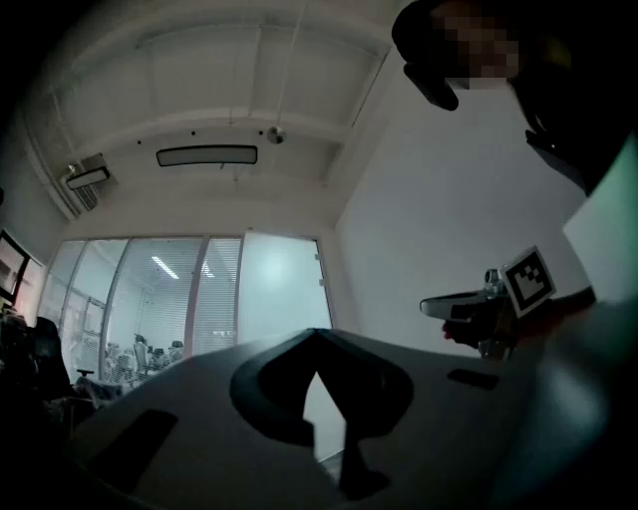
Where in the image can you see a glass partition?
[150, 299]

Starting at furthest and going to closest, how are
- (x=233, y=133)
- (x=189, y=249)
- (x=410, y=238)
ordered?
(x=233, y=133) → (x=189, y=249) → (x=410, y=238)

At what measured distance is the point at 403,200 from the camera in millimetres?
952

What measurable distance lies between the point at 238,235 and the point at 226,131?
1.65 m

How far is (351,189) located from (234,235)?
1.70 metres

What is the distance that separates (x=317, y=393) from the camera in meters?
1.02

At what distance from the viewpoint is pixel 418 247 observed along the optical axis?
85.1cm

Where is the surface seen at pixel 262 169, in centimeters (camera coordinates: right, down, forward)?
(-99.8, -149.9, 233.8)

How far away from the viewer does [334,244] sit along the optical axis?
197.9cm

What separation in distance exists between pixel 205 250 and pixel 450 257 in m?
2.13

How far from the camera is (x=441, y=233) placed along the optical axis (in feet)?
2.27

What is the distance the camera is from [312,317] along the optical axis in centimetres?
144.6

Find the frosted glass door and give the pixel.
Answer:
(280, 288)

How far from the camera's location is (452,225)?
0.62m

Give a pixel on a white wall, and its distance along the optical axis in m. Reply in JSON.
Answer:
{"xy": [448, 219], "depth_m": 0.644}

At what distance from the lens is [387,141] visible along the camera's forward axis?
40.92 inches

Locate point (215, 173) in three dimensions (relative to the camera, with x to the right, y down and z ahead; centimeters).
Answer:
(-182.0, -143.0, 214.2)

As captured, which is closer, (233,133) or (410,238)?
(410,238)

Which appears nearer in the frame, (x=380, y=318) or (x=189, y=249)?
(x=380, y=318)

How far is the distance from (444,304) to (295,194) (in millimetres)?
2490
